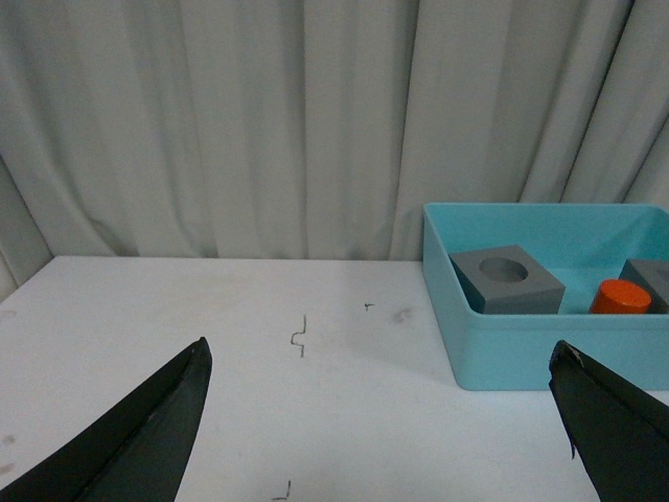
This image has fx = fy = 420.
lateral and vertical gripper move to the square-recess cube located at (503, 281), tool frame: Right 17.6 cm, down 18.0 cm
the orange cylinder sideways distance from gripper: Right 27.6 cm
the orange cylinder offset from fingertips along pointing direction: 26.0 cm
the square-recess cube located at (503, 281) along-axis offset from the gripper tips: 30.1 cm
